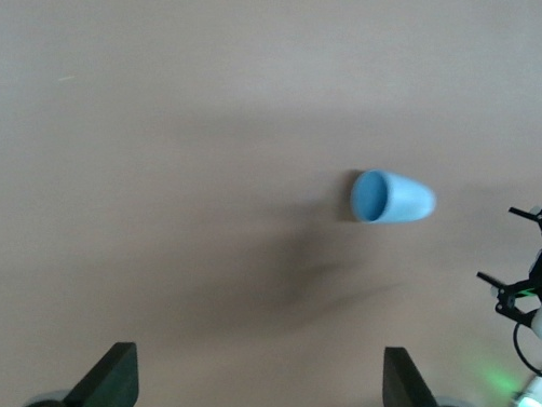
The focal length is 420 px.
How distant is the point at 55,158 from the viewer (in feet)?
1.56

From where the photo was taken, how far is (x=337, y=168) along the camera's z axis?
0.62 meters

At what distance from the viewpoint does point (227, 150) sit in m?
0.55

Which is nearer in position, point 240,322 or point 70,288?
point 70,288

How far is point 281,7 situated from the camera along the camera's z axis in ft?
1.75

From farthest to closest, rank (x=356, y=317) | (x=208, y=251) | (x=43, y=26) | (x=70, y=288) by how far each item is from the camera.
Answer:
(x=356, y=317), (x=208, y=251), (x=70, y=288), (x=43, y=26)

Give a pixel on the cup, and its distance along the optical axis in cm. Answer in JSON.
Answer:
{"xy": [390, 198], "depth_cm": 57.5}

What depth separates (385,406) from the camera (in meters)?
0.14

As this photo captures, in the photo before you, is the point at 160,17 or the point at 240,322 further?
the point at 240,322

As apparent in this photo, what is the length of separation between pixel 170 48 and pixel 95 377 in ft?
1.44

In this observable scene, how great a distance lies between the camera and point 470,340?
835 millimetres

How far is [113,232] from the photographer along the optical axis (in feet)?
1.69

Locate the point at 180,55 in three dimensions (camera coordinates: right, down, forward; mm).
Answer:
(-106, -174, 500)

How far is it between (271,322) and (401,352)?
51.1 centimetres

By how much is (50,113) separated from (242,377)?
0.45 m

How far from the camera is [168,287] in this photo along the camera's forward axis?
1.833 ft

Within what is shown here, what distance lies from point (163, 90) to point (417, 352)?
0.64 metres

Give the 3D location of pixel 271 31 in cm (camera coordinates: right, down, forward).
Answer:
(0.1, -21.8, 53.6)
